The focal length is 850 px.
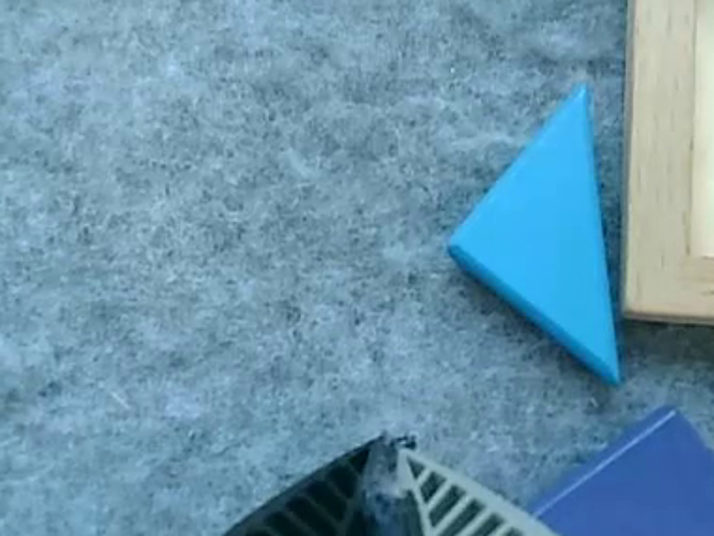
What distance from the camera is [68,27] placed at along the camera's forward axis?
15.5 cm

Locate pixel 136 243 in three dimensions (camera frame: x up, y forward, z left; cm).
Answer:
(0.4, 14.6, 3.6)

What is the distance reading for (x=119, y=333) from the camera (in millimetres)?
143

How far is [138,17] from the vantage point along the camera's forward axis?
15.3cm

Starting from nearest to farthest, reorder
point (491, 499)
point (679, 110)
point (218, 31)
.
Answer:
point (491, 499)
point (679, 110)
point (218, 31)

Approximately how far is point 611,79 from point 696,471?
0.211ft

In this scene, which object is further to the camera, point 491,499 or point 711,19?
point 711,19

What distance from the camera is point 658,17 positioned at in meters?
0.131

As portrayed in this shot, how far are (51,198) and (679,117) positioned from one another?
103 millimetres

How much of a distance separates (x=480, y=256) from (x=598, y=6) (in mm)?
49

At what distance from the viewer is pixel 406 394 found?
0.440 ft

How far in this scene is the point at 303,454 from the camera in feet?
0.443

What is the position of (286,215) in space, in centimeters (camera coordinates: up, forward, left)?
(0.9, 14.3, 1.1)

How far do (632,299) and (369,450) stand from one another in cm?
4.5

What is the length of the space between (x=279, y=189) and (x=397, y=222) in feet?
0.067

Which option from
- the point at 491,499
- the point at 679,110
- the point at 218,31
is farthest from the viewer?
the point at 218,31

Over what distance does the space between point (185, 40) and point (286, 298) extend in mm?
48

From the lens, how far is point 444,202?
0.455 feet

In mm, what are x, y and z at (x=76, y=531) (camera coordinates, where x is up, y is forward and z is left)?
(-42, 138, 45)

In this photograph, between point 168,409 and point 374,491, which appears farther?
point 168,409

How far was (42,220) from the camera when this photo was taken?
0.488 feet

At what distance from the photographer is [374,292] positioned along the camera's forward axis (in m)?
0.138
